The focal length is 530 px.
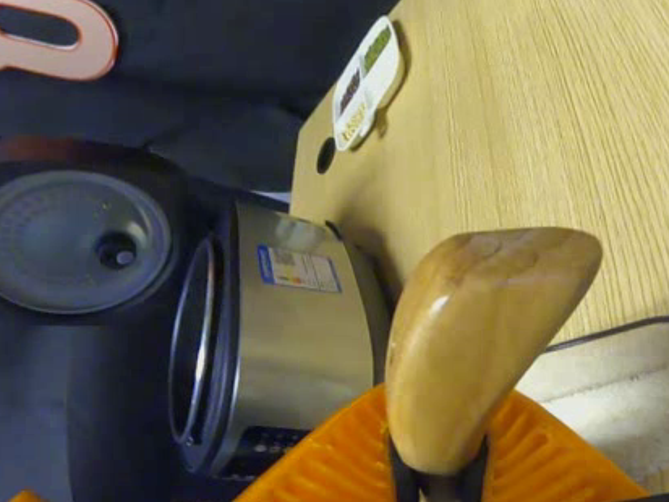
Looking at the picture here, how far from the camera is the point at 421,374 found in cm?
9.3

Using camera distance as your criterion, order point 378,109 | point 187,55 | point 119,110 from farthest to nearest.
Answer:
point 119,110, point 187,55, point 378,109

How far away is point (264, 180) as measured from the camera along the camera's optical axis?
3.902 feet

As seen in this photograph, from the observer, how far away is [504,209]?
1.126 feet

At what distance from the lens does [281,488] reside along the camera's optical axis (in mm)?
96

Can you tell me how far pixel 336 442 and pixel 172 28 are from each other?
800 millimetres

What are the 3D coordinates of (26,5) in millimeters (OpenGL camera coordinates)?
(-536, 407, -665)

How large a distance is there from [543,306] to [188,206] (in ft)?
1.357

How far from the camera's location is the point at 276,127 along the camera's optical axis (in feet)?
3.273

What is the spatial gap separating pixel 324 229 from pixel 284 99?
55.9cm

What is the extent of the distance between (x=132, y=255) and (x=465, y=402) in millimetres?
445

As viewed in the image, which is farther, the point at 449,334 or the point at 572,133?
the point at 572,133

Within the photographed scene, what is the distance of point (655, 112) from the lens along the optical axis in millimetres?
231

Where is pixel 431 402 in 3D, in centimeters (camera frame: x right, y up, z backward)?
(1.7, -3.3, -9.5)

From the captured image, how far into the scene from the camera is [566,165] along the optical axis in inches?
11.57

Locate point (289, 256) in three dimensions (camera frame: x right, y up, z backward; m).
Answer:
(-0.032, -0.005, -0.373)

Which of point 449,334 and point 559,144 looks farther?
point 559,144

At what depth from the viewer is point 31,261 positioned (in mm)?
420

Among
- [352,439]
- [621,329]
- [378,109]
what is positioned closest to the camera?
[352,439]

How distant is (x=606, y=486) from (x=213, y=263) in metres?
0.322

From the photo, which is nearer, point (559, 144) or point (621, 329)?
point (621, 329)

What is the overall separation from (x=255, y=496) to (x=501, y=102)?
362 mm

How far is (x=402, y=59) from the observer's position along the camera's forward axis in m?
0.537
